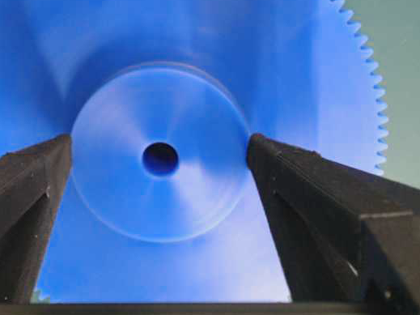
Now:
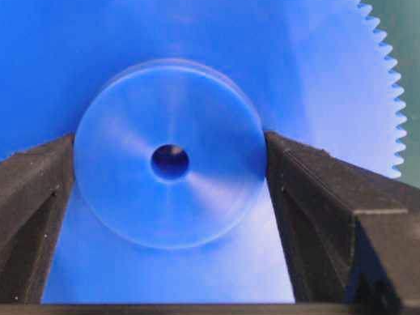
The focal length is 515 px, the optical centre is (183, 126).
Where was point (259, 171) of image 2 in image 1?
moved
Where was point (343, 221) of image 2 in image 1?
on the gripper
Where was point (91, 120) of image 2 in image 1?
moved
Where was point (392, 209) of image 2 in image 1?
on the gripper
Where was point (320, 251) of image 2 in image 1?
on the gripper
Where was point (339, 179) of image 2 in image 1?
on the gripper
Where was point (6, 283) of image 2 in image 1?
on the gripper
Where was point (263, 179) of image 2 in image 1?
moved
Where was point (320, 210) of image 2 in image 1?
on the gripper
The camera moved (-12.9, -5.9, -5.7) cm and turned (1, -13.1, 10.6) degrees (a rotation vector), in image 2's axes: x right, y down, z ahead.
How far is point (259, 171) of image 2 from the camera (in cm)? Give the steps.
Match in image 1: it moved, so can't triangulate
Estimated depth ≈ 16.3 cm
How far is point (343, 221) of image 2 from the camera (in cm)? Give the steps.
Match in image 1: it moves with the camera, so can't triangulate
Estimated depth ≈ 9.7 cm
